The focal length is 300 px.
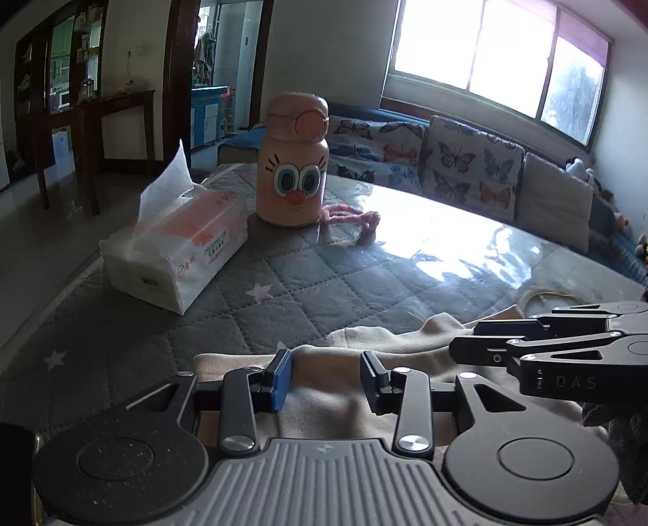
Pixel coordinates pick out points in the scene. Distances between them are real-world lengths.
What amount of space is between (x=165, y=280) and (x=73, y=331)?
10.2 cm

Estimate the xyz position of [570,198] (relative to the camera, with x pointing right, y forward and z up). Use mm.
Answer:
(1538, 1385, 541)

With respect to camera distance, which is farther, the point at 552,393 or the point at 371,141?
the point at 371,141

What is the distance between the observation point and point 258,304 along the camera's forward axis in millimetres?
242

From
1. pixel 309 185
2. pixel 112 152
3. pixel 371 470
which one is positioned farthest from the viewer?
pixel 112 152

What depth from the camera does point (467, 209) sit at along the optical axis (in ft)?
4.974

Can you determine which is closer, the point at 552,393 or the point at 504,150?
the point at 552,393

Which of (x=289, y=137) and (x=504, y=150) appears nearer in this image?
(x=289, y=137)

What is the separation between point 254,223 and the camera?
1.133 feet

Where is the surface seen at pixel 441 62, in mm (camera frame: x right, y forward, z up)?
(961, 1881, 1862)

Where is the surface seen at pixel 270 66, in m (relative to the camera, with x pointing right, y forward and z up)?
(-0.368, 1.566, 1.419)

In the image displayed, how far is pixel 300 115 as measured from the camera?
265 millimetres

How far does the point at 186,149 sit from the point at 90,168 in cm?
92.2

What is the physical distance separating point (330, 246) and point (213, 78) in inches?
159.57

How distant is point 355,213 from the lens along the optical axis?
38.0 centimetres

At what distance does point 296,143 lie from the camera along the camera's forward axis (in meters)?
0.287

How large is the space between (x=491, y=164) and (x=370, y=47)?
1016mm

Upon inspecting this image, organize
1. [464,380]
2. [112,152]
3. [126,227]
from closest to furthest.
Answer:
1. [464,380]
2. [126,227]
3. [112,152]

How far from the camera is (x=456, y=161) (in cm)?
147.9

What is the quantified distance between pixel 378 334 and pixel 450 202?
1.561 meters

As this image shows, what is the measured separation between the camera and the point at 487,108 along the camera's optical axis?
75.22 inches

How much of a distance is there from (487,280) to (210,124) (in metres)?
3.419

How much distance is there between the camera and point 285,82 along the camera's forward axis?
161.6cm
